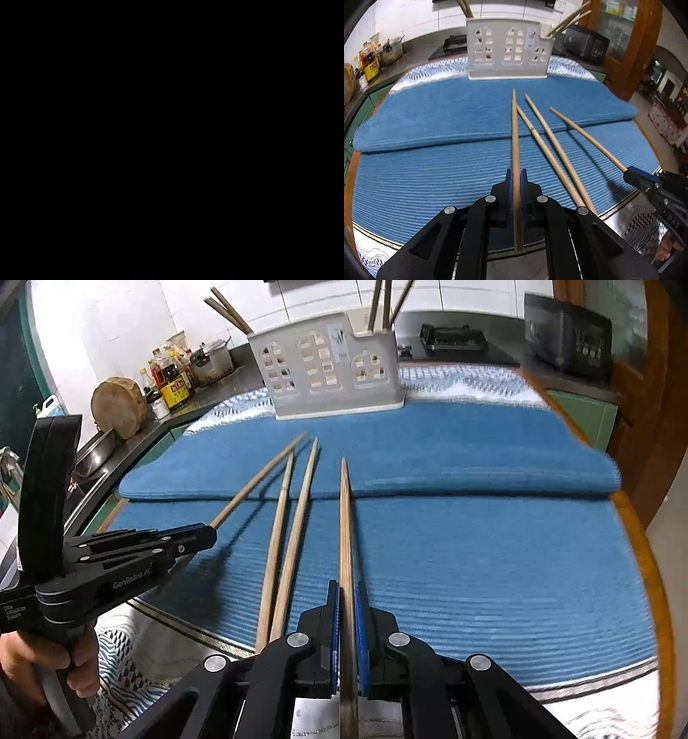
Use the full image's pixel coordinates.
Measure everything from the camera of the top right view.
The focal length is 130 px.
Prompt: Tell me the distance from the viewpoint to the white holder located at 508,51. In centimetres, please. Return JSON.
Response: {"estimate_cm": 22.9}

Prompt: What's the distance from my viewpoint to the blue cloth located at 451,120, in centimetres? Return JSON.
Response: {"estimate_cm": 18.0}

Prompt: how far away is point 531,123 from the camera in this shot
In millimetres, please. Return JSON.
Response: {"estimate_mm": 192}

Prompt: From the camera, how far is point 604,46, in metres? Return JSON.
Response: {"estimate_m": 0.569}

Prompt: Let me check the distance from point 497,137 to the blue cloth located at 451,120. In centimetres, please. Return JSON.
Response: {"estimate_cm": 7.6}

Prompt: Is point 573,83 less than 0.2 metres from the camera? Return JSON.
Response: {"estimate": false}

